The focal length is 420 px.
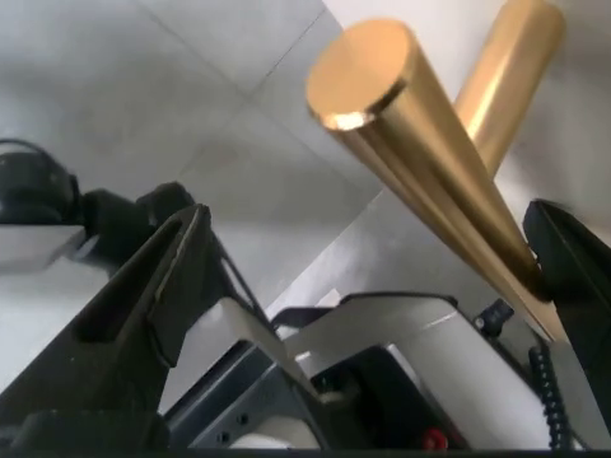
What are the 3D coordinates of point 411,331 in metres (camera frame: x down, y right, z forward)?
(0.148, 0.153, 0.589)

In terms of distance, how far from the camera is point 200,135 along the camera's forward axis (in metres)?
0.71

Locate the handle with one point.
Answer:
(429, 153)

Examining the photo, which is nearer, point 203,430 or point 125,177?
point 203,430

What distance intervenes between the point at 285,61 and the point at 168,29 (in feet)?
0.59

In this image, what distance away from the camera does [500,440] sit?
0.49 meters

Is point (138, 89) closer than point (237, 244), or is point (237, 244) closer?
point (138, 89)

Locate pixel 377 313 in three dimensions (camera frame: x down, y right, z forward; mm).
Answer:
(130, 111, 635)

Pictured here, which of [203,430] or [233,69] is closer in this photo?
[203,430]

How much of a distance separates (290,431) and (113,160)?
20.14 inches

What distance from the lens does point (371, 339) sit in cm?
62.1

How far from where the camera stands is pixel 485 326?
1.842 ft

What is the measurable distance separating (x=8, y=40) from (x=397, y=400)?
0.67 metres

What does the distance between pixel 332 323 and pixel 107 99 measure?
1.558 ft

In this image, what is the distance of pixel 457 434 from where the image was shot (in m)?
0.51

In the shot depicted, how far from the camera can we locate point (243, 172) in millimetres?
796

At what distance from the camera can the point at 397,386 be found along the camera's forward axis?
577mm

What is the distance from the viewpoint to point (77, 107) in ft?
1.99
